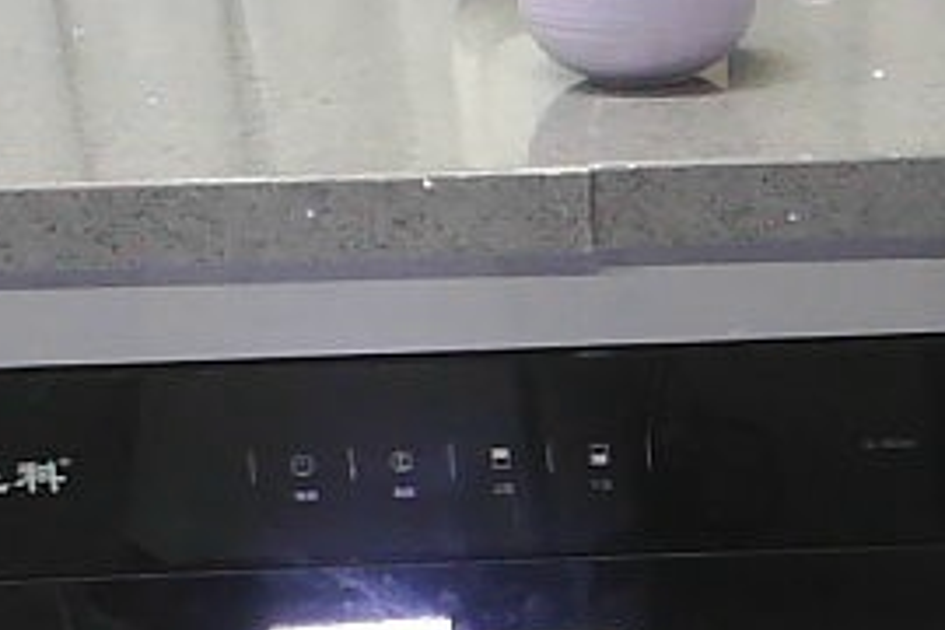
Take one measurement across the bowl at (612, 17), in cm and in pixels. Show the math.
Actual span ≈ 11.7 cm
Edges: (523, 17), (750, 17)
Apparent span = 750 - 523 = 227 px
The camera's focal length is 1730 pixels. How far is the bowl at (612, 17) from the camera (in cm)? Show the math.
Depth = focal length × actual span / apparent span = 1730 × 11.7 / 227 = 89.2 cm
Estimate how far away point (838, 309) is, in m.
0.807
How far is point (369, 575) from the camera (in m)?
0.854
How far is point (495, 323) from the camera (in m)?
0.804
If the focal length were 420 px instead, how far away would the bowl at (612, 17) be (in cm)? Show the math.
Depth = focal length × actual span / apparent span = 420 × 11.7 / 227 = 21.6 cm
